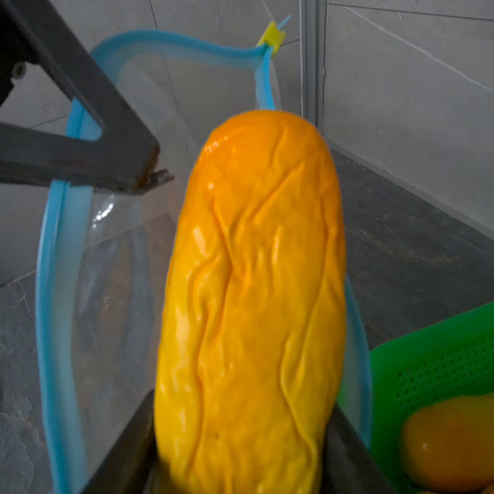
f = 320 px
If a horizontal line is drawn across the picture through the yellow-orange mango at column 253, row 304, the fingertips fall below it.
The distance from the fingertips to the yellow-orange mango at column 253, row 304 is 42 millimetres.
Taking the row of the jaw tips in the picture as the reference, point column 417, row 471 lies below it.
